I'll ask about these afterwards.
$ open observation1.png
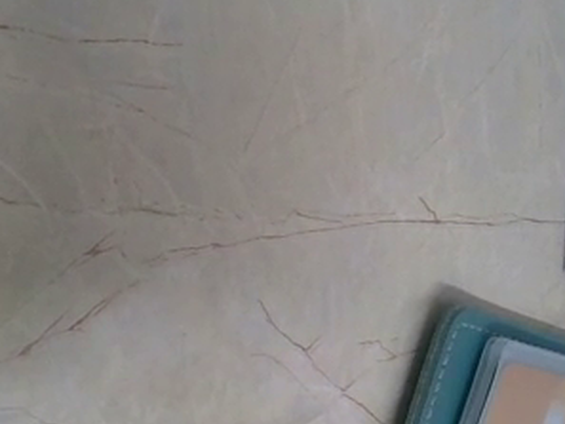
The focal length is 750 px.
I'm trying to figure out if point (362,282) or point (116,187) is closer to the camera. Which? Point (116,187)
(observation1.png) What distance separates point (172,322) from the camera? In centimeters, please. ~12.4cm
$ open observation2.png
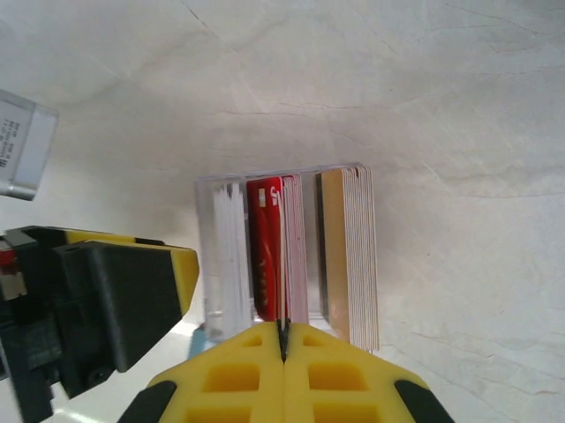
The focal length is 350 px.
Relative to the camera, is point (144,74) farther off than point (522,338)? Yes
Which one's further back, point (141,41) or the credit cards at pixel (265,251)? Point (141,41)
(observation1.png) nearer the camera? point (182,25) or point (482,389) Point (182,25)
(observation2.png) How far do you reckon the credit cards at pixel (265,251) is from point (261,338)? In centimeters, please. ~12.3cm
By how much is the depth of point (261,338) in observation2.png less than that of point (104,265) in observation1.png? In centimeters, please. 3.4cm
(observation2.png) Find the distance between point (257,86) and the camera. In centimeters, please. ~24.3cm
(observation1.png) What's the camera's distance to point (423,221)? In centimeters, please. ~15.8cm
